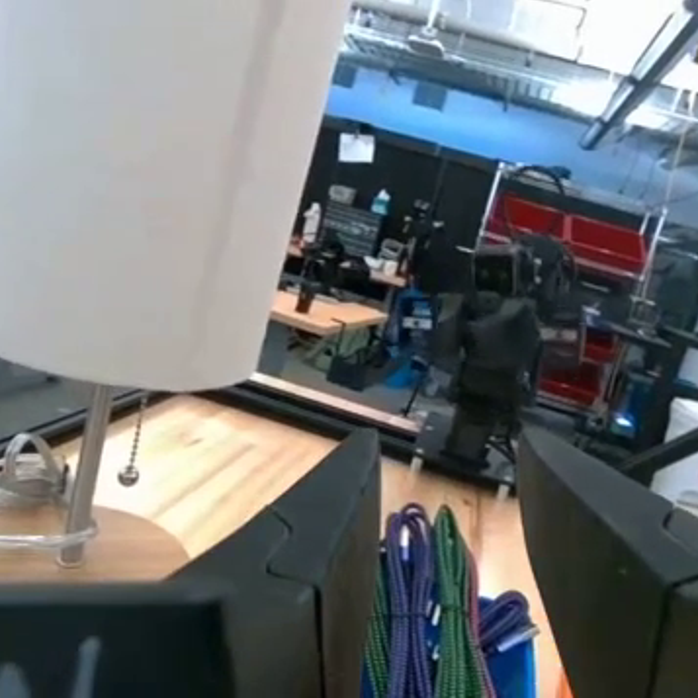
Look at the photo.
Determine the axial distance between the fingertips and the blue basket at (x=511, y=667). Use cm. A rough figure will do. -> Looks like 18 centimeters.
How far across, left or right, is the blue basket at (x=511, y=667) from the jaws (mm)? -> Maybe 55 millimeters right.
